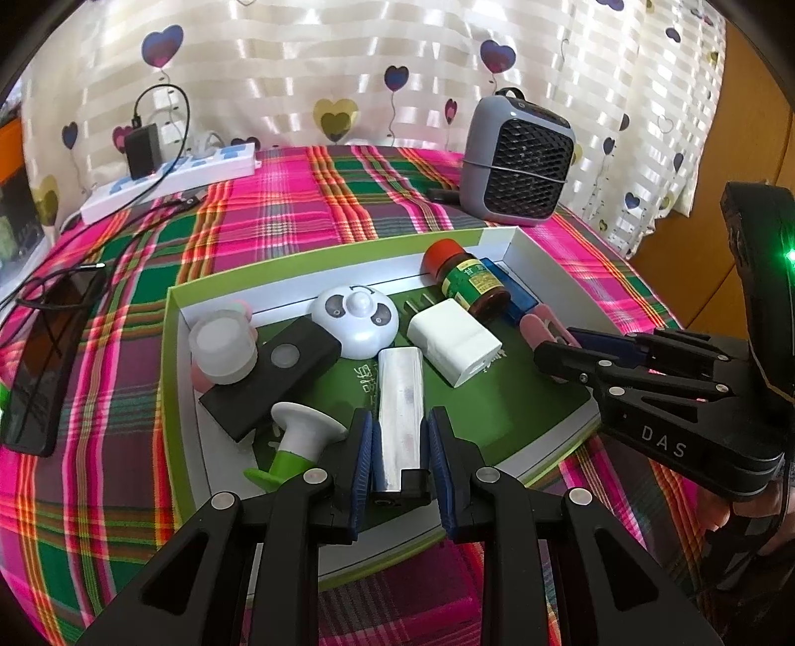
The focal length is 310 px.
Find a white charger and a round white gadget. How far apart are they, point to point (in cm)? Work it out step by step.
White charger: at (448, 335), depth: about 15.0 cm
Round white gadget: at (360, 317), depth: about 14.6 cm
Difference across the image: about 4.4 cm
Depth difference = 15.0 - 14.6 = 0.4 cm
Straight-line distance = sqrt(difference across the image^2 + depth difference^2) = sqrt(4.4^2 + 0.4^2) = 4.4 cm
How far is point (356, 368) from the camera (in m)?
0.151
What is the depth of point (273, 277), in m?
0.152
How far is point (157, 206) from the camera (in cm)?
23.9
